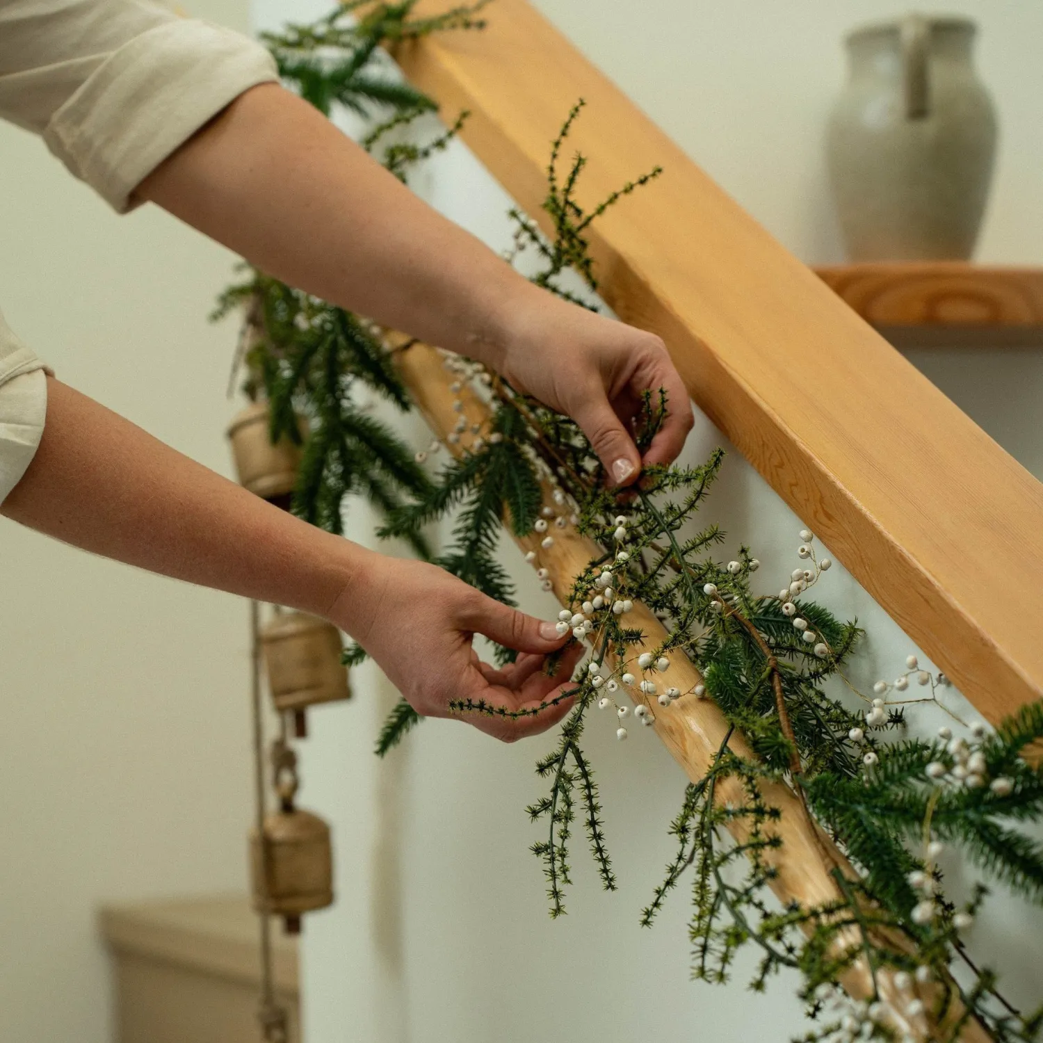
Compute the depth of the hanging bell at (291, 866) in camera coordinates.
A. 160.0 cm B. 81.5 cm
A. 160.0 cm
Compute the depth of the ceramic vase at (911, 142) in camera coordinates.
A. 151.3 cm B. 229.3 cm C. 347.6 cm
A. 151.3 cm
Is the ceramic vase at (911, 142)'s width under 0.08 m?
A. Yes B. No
B. No
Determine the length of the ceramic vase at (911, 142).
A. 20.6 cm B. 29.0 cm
A. 20.6 cm
